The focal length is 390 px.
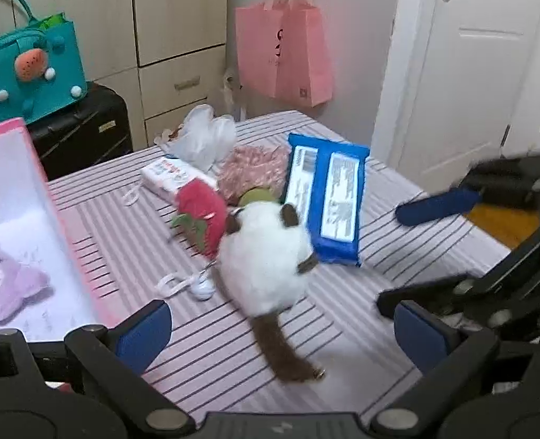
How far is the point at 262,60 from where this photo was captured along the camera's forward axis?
3.504 ft

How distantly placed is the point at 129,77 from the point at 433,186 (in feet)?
3.652

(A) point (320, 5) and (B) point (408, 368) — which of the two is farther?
(A) point (320, 5)

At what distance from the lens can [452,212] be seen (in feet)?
0.757

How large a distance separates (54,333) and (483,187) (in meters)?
0.324

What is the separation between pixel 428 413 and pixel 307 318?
0.807 feet

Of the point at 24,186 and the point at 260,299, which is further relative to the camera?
the point at 24,186

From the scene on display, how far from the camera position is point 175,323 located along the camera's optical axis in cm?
29.1

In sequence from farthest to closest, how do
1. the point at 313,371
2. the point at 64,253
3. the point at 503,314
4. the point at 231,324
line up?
the point at 64,253
the point at 231,324
the point at 313,371
the point at 503,314

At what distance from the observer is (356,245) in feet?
1.146

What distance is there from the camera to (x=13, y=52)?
64.7 cm

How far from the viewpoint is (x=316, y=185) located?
14.68 inches

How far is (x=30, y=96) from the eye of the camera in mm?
735

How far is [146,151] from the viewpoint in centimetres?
47.2

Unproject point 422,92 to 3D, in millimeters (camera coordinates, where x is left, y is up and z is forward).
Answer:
(-419, 348, 987)

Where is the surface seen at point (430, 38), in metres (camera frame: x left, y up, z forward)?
(-0.409, 0.463, 0.871)

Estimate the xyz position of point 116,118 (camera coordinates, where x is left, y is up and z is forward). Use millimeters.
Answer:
(385, 250, 908)

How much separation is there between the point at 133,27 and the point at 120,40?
0.057 metres

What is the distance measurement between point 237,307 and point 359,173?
18.2 cm

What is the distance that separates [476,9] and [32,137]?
1.219m

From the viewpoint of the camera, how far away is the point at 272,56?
1.039m

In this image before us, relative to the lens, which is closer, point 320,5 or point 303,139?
point 303,139

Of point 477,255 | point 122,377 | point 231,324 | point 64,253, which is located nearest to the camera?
point 122,377
